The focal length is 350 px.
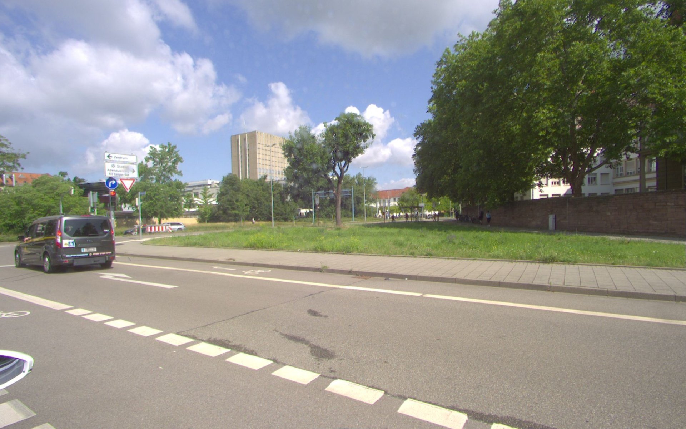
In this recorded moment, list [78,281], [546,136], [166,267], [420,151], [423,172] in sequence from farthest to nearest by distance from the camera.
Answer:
[423,172] → [420,151] → [546,136] → [166,267] → [78,281]

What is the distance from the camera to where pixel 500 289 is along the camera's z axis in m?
7.86

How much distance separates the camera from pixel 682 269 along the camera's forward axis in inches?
336

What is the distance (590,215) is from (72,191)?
58.6 m

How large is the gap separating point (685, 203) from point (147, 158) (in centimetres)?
7111

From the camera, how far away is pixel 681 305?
6.23 metres

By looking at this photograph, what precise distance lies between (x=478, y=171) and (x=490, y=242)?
13834 mm

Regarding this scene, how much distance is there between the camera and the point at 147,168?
2361 inches

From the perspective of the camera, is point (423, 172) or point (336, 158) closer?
point (336, 158)

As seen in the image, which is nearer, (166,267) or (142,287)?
(142,287)

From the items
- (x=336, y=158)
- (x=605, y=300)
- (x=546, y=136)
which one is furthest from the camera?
(x=336, y=158)

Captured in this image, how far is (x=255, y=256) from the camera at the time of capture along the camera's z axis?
13.9m

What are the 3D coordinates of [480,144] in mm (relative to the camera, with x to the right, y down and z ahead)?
(10682, -5712, 27311)

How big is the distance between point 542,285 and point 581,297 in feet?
2.59

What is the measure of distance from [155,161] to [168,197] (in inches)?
584

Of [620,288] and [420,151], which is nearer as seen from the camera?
[620,288]

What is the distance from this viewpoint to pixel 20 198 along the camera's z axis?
4530 cm

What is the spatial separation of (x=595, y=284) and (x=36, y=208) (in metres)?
58.9

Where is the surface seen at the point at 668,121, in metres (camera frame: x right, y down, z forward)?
(16.36, -4.82, 17.64)

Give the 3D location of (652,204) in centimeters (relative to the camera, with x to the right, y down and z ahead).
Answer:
(1603, -83, 1816)

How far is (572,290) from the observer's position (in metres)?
7.30

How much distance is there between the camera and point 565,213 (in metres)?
25.0

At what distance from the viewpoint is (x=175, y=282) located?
29.5 feet
